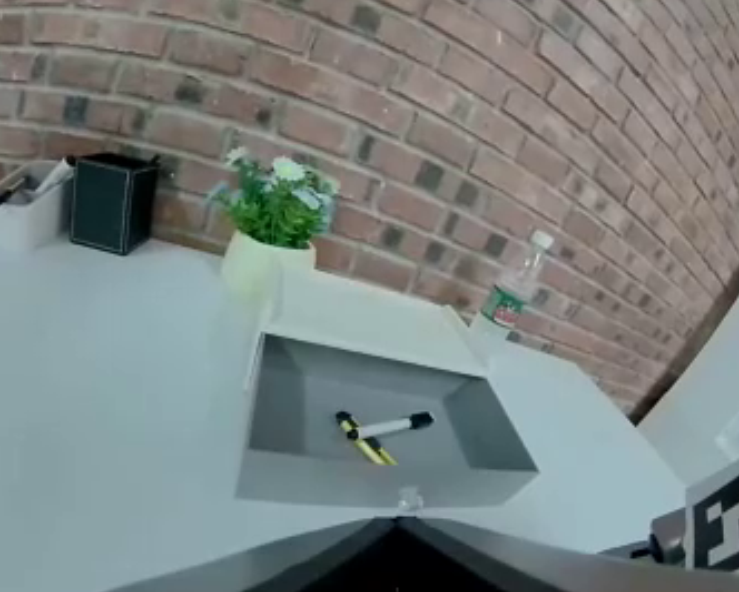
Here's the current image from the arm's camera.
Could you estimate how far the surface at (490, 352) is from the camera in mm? approximately 575 mm
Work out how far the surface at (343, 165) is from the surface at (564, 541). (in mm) approximately 562 mm
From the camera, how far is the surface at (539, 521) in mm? approximately 258 mm
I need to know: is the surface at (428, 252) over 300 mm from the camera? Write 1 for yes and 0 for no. 1
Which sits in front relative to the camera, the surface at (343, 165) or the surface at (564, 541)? the surface at (564, 541)
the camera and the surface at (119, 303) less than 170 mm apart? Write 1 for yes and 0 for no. 0
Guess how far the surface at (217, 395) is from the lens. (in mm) approximately 269 mm
